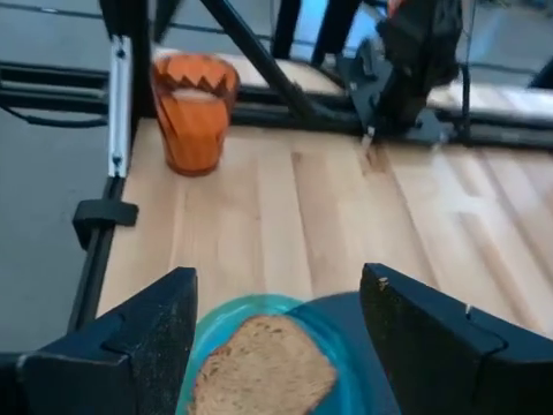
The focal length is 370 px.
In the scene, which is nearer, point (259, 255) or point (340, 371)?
point (340, 371)

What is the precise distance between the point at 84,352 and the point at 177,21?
2.707m

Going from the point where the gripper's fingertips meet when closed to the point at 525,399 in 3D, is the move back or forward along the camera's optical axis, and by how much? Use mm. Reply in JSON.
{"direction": "back", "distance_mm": 54}

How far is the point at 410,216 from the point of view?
463 mm

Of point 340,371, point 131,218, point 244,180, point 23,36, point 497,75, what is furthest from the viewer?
point 497,75

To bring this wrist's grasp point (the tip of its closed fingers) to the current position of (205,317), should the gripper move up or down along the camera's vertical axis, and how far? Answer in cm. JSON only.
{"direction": "down", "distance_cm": 7.4}

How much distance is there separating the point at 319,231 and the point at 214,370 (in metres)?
0.192

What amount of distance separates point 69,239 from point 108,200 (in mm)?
1037

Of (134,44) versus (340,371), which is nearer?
(340,371)

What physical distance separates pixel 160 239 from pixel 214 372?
0.479 feet

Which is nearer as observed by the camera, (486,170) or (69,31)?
(486,170)

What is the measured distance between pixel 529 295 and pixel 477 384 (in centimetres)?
43.2

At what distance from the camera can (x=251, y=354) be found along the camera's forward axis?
11.91 inches

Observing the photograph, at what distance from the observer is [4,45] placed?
76.17 inches

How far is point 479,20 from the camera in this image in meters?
3.571

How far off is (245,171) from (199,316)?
195 millimetres

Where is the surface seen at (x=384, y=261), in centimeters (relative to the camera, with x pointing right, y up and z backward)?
(11.5, -5.8, -40.9)

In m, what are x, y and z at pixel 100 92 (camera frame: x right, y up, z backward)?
(-0.237, 0.155, -0.484)

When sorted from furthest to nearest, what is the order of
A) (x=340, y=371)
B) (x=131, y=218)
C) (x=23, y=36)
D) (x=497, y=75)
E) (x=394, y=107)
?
(x=497, y=75) > (x=23, y=36) > (x=394, y=107) > (x=131, y=218) > (x=340, y=371)

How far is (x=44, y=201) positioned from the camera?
1330 mm

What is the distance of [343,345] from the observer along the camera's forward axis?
332mm

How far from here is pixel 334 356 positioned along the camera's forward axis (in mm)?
323

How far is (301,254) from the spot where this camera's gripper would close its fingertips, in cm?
28.6

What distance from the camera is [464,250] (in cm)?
44.3

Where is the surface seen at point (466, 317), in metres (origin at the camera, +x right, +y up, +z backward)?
(0.036, -0.021, -0.074)

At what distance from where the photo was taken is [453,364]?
0.231 feet

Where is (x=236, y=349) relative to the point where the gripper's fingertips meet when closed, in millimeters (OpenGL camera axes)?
(-35, -97, -193)
